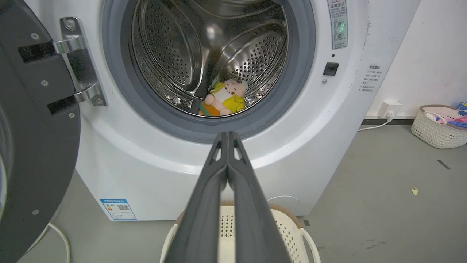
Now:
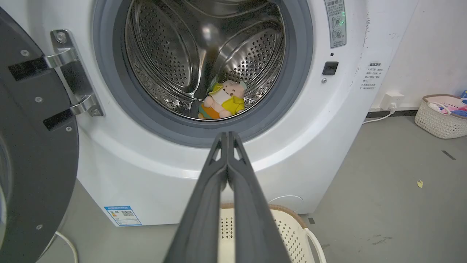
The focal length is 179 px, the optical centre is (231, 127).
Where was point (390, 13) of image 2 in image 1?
[390, 18]
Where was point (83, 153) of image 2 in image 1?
[82, 142]
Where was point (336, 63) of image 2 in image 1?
[337, 64]
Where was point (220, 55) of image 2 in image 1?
[223, 55]
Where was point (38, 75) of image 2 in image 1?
[45, 59]
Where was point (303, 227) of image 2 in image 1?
[299, 227]
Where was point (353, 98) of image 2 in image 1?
[352, 99]
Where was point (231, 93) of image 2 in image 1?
[232, 92]
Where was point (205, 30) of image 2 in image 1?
[209, 29]
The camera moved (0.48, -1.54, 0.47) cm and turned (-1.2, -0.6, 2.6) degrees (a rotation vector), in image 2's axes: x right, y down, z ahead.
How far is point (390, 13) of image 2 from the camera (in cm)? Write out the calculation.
Same point in image 1: (390, 18)
Lens distortion: too large to triangulate
Estimated depth ≈ 23.9 cm
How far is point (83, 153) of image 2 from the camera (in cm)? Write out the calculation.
Same point in image 1: (82, 142)
Lens distortion: small
Without the rotation = (82, 142) rotated by (1.2, 0.6, -2.6) degrees = (86, 145)
Shift in y = 145 - 153 = -8 px, too small to triangulate
Estimated depth ≈ 34.5 cm
